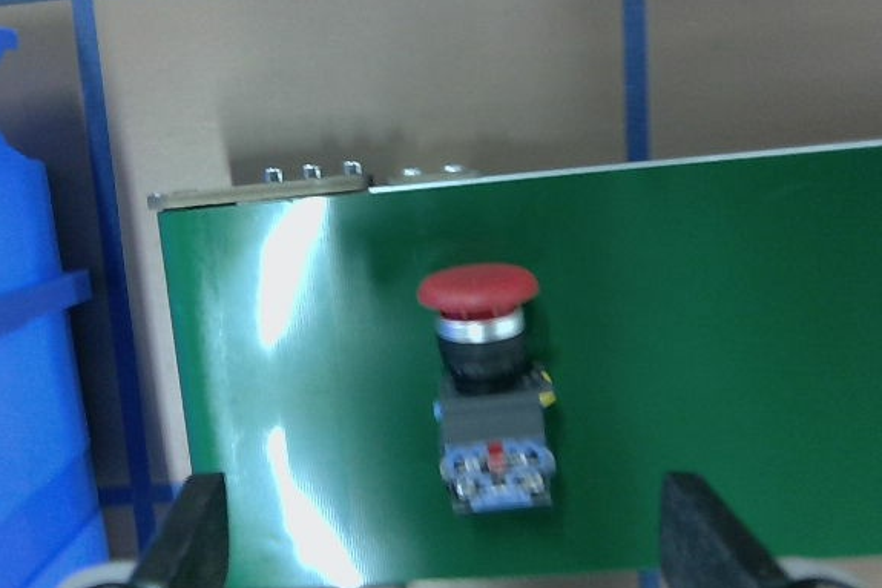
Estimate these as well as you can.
left or right from the gripper to the red button @ (468,290) ... right
wrist-cam vertical offset from the gripper axis to the red button @ (468,290) ... up: 2.7 cm
gripper advance to level with the red button @ (468,290) ... 8.7 cm
